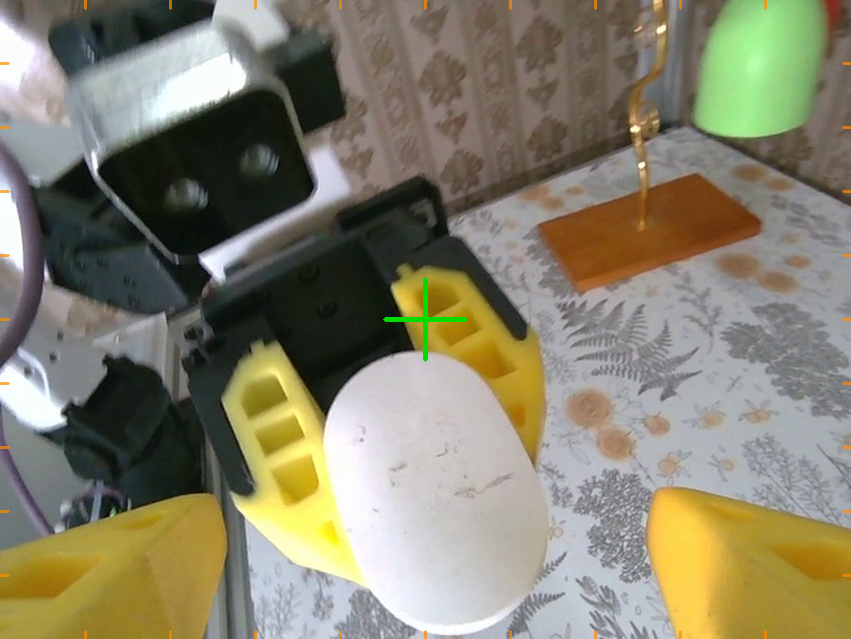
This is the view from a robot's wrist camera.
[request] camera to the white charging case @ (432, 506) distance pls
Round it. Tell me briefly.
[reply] The estimated depth of the white charging case @ (432, 506) from the camera is 4 inches.
